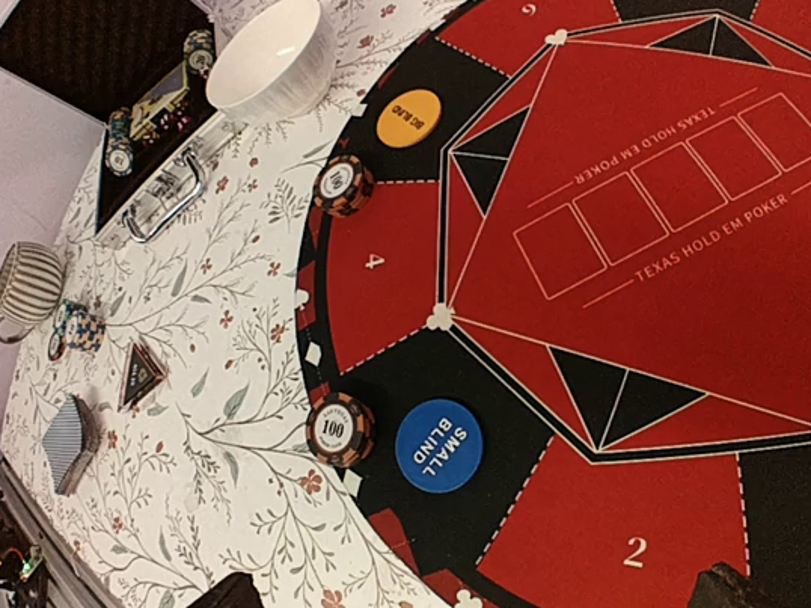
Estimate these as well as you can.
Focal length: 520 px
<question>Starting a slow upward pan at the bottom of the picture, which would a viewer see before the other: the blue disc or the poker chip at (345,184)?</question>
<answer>the blue disc</answer>
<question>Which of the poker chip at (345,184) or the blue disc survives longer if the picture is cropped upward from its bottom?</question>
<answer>the poker chip</answer>
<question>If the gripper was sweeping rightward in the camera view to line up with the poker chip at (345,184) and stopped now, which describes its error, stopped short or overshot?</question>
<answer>overshot</answer>
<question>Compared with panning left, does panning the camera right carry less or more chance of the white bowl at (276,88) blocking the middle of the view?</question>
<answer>less</answer>
